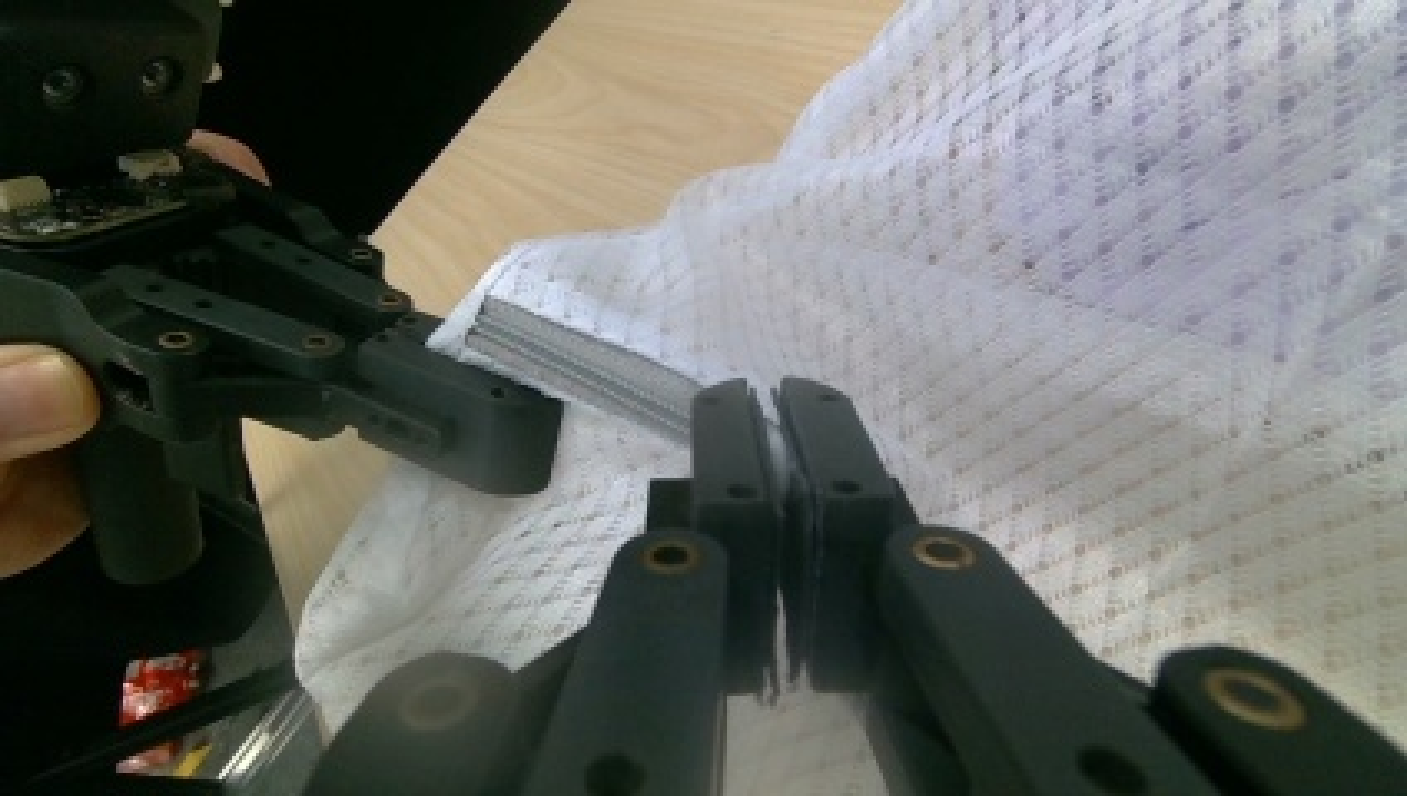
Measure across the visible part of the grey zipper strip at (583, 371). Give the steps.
Real size ≈ 1.2 cm
Edges: (571, 400), (597, 339)
Apparent size = √((597 - 571)² + (400 - 339)²) = 66 px
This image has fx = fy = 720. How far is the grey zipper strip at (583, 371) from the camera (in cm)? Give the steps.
Distance = focal length · real size / apparent size = 720 · 1.2 / 66 = 13.1 cm
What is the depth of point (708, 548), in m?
0.069
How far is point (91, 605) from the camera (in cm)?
111.6
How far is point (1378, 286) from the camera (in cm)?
11.4
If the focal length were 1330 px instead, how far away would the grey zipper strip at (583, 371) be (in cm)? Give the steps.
Distance = focal length · real size / apparent size = 1330 · 1.2 / 66 = 24.2 cm
